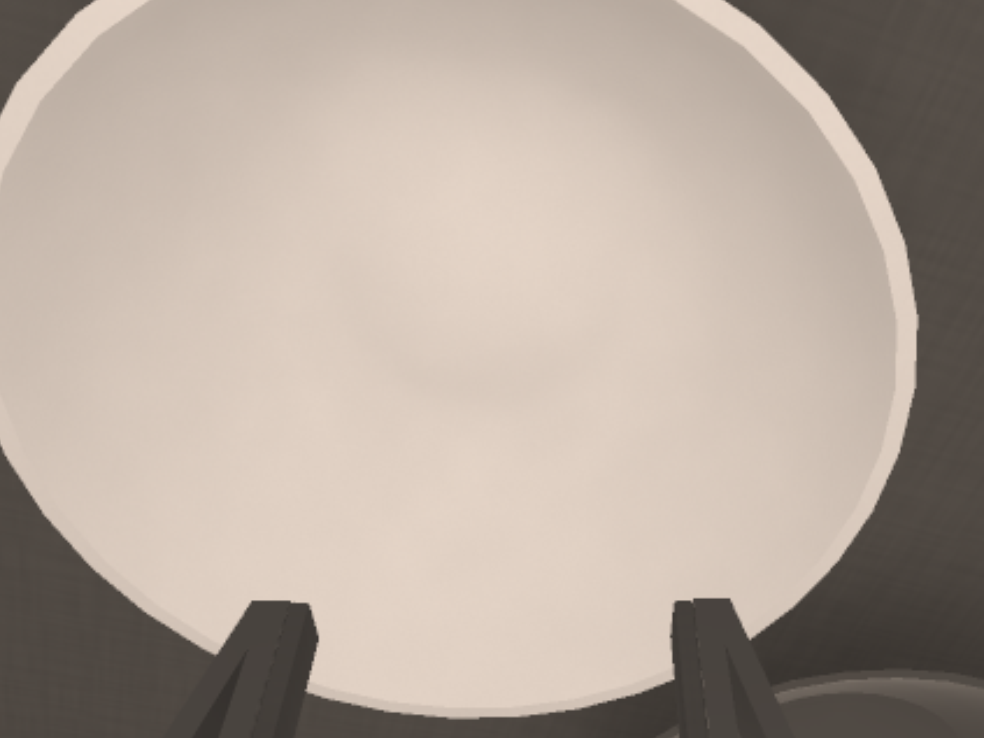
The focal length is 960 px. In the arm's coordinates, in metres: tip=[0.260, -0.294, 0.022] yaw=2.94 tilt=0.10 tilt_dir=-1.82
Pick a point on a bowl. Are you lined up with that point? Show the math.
Bowl: pixel (438, 301)
Where the gripper would land: (523, 293)
Gap right in the picture ≈ -0.017 m
Gap up in the picture ≈ -0.002 m
Picture right, in the arm's axes = (cos(yaw), sin(yaw)) = (cos(2.94), sin(2.94)) = (-0.980, 0.200)
Picture up, in the arm's axes = (-sin(yaw), cos(yaw)) = (-0.200, -0.980)
Move = gap right × picture right + gap up × picture up = -0.017 × (-0.980, 0.200) + (-0.002) × (-0.200, -0.980) = (0.017, -0.001) m
Target = tip + move = (0.260, -0.294) + (0.017, -0.001) = (0.277, -0.295) m
Distance to move = √(0.017² + (-0.001)²) = 0.017 m
Lined up (within 0.02 m)? 0.017 < 0.02, so yes
